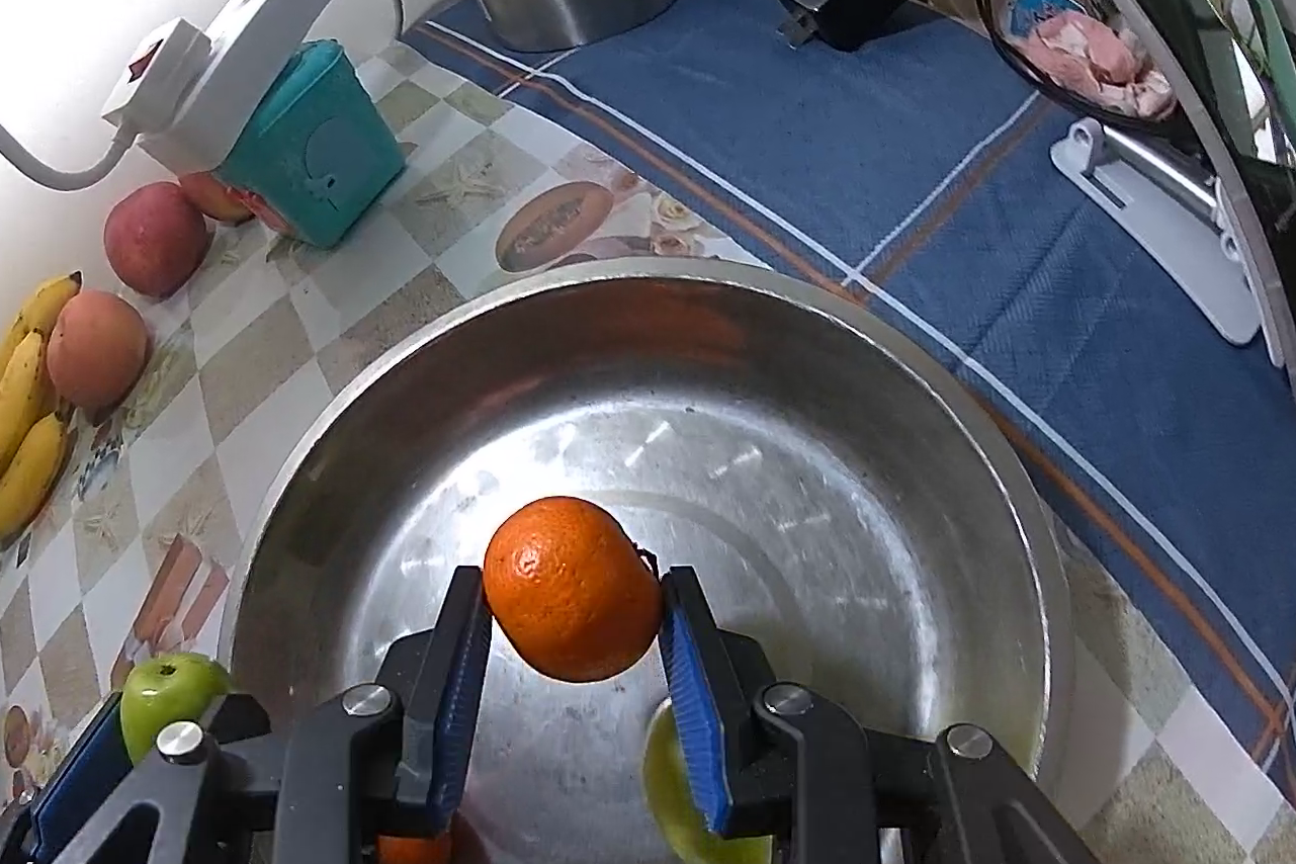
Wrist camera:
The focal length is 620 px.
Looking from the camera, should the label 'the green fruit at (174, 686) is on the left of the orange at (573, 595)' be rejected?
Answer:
No
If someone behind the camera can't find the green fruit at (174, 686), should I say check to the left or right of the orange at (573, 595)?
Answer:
Left
